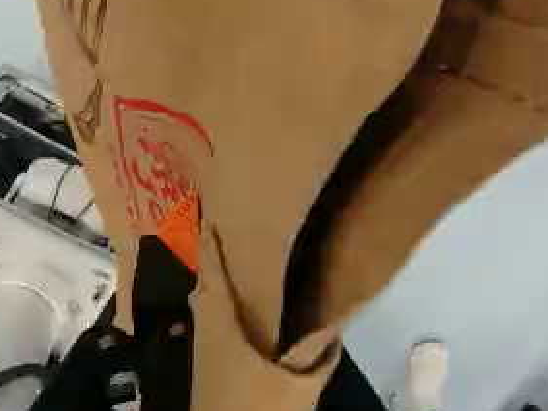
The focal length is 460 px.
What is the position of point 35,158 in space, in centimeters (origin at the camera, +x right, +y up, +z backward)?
(-39.6, 7.6, -72.1)

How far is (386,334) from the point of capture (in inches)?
57.90

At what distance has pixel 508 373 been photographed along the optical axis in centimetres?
161.3

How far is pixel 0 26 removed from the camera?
912mm

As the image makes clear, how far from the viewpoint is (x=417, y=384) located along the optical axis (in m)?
1.484

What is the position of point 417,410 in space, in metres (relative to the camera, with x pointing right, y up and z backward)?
(0.396, -0.572, -1.470)

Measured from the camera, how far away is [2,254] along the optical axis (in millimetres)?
541

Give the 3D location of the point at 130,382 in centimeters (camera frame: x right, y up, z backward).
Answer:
(-3.9, -4.7, -12.7)

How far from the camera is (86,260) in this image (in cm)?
55.6

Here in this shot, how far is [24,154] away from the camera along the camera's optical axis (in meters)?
0.713

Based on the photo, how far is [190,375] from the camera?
121mm

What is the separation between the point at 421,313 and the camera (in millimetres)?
1457
